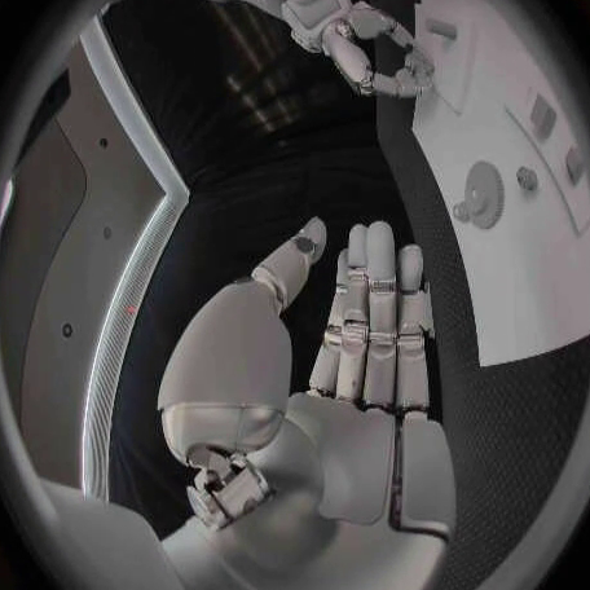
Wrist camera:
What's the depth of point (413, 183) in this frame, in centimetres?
29.7cm.

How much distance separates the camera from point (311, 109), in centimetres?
88.8cm.

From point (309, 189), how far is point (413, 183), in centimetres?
75.7cm.

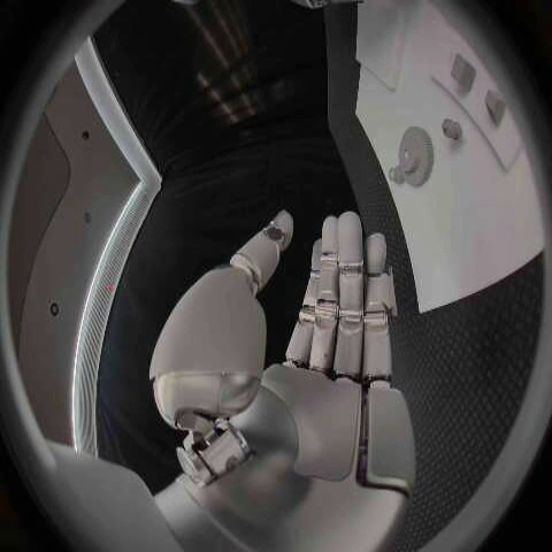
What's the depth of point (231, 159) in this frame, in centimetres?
112.1cm.

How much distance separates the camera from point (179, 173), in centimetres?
132.9cm.

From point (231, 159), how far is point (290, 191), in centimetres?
63.9cm.

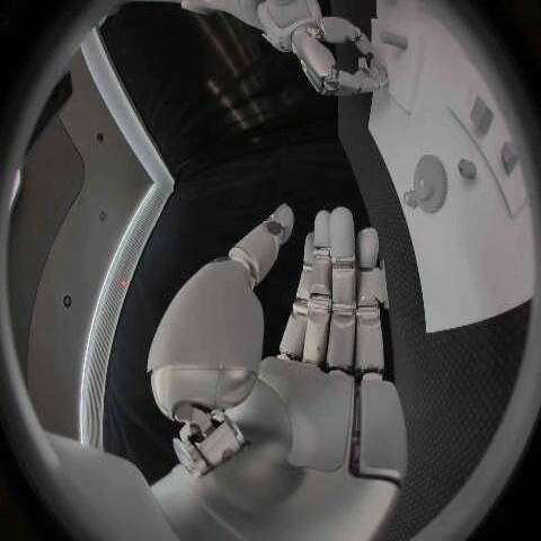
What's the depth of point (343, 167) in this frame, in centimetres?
85.1cm.

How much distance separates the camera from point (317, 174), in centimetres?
89.2cm.

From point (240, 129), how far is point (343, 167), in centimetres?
85.8cm.

